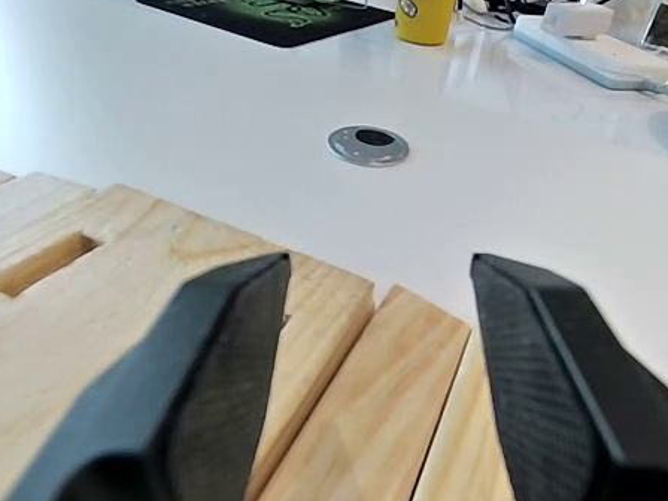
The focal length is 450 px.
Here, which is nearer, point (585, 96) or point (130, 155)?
point (130, 155)

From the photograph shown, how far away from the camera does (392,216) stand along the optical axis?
0.836 ft

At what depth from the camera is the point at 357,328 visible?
0.522ft

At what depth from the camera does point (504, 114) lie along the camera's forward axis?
0.397m

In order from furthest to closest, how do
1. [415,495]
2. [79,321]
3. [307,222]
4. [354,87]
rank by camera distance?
[354,87] → [307,222] → [79,321] → [415,495]

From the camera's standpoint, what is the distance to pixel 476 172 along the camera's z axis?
0.998 ft

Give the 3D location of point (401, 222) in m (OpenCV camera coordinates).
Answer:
(0.038, -0.016, 0.251)

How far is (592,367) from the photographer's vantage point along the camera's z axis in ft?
0.193

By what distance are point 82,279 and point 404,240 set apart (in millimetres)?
146

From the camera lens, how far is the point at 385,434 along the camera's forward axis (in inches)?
5.11

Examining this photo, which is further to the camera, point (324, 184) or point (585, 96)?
point (585, 96)

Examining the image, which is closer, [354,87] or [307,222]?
[307,222]

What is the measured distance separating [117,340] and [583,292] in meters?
0.134

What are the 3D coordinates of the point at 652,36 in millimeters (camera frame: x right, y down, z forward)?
(471, -317, 638)

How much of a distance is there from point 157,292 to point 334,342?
6.5cm

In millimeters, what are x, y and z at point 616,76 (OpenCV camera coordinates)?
(309, -190, 475)

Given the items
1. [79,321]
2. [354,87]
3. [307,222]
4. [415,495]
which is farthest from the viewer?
[354,87]

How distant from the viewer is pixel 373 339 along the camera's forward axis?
0.511 feet

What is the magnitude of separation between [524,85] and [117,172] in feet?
1.307

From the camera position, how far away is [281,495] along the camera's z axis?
11.6cm

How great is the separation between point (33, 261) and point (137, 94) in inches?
9.08

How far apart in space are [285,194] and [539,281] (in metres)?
0.204

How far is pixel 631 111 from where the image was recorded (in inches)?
16.92
